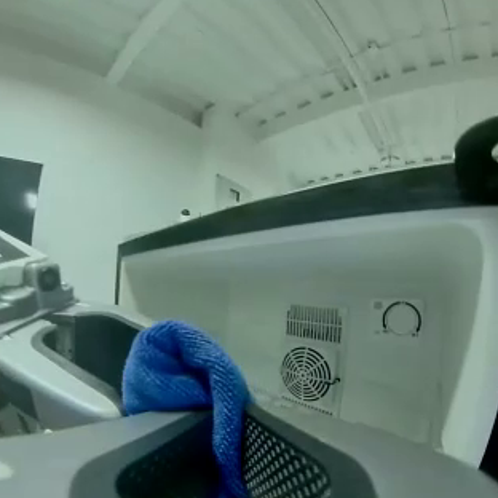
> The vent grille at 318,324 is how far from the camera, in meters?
0.337 meters
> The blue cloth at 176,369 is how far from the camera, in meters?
0.095 meters
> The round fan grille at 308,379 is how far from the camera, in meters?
0.327 meters
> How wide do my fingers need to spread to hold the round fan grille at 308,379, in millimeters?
81 millimeters
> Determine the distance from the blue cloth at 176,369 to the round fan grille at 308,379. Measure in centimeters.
28.6 centimeters
